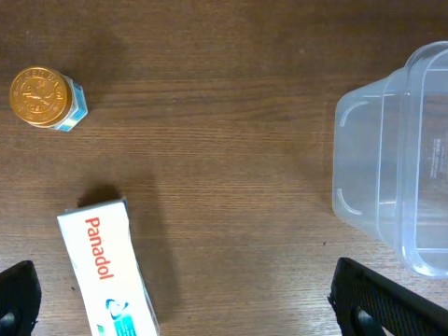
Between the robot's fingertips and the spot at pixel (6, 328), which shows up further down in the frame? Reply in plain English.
In the frame, the spot at pixel (6, 328) appears further down.
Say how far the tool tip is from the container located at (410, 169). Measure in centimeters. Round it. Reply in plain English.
Straight-line range from the fingertips to the container located at (410, 169): 15 centimeters.
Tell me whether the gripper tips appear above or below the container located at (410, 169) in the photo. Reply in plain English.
The gripper tips appear below the container located at (410, 169) in the photo.
